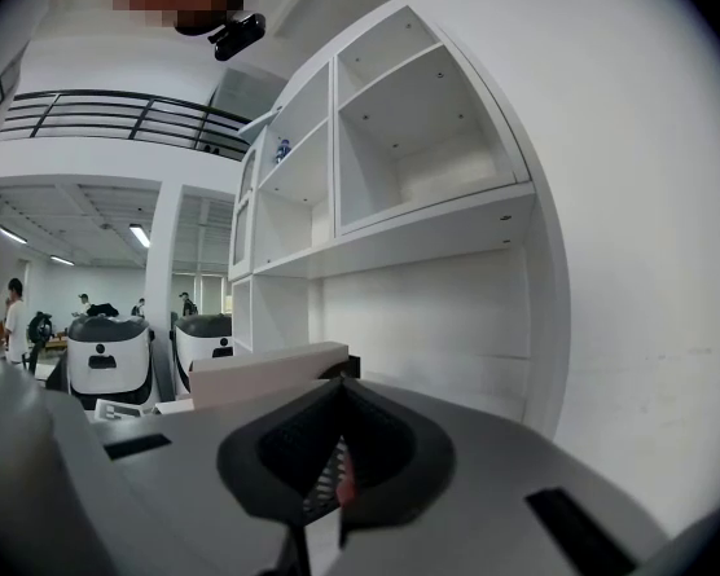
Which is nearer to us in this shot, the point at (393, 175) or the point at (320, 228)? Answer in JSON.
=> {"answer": "point at (393, 175)"}
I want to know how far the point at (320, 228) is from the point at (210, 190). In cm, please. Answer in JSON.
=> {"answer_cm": 181.0}
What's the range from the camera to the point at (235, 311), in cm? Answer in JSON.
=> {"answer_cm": 74.1}
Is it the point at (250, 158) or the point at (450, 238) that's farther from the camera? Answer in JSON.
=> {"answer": "point at (250, 158)"}
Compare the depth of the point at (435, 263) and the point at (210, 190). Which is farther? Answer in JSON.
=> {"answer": "point at (210, 190)"}
